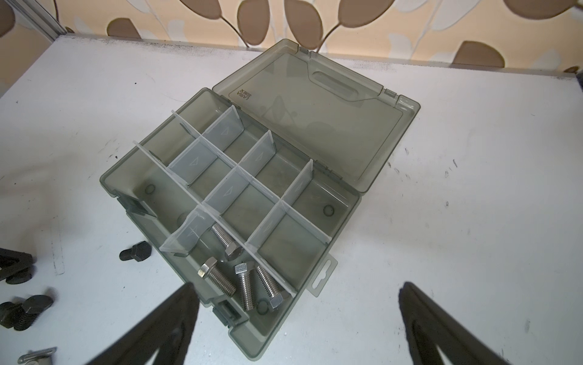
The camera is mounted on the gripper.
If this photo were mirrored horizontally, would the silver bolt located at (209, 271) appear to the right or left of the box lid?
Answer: right
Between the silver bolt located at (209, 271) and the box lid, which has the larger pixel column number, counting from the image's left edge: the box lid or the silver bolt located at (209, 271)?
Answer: the box lid
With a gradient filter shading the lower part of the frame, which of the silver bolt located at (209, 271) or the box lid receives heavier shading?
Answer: the silver bolt
